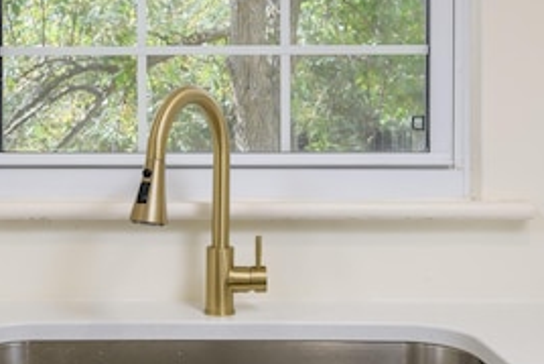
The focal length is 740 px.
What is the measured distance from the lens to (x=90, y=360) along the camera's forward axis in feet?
3.87

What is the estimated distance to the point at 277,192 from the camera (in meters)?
1.34

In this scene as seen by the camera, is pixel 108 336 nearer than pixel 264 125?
Yes

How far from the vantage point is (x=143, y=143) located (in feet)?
4.47

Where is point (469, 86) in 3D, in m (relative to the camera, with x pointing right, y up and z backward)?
(0.35, 0.17, -1.35)

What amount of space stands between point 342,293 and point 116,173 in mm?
451

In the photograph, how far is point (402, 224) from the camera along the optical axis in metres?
1.33

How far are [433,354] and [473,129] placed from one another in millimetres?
405

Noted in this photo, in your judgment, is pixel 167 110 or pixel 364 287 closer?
pixel 167 110

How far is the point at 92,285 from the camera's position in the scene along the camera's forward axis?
4.25 ft

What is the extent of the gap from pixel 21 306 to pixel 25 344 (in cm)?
11

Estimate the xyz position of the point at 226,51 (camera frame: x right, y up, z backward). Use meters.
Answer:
(-0.09, 0.24, -1.36)

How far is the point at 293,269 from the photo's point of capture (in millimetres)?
1323

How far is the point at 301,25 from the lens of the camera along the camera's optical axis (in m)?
1.39

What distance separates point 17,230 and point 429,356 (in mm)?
714

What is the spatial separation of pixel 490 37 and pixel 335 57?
0.89 feet

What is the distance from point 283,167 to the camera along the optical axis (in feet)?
4.45

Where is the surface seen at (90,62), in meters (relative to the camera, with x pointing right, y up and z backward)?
(-0.34, 0.23, -1.36)

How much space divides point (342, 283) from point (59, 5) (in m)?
0.72

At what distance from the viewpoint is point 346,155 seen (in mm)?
1375
